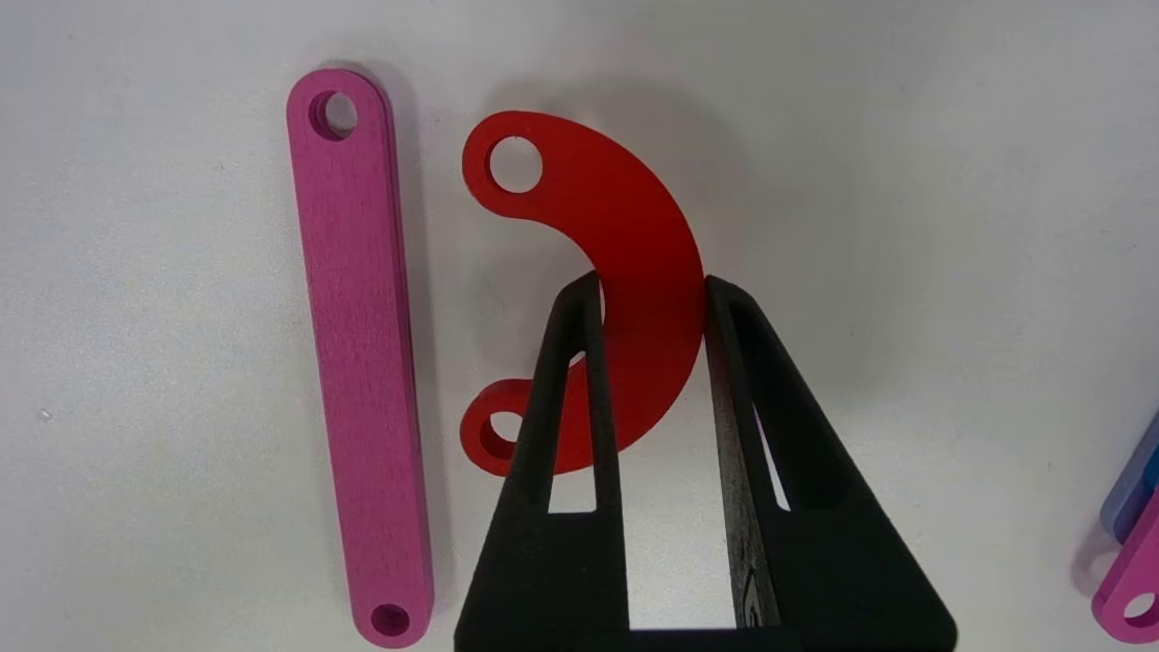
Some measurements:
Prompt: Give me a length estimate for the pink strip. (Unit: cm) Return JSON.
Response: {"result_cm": 12.8}

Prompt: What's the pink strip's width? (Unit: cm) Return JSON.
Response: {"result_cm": 2.0}

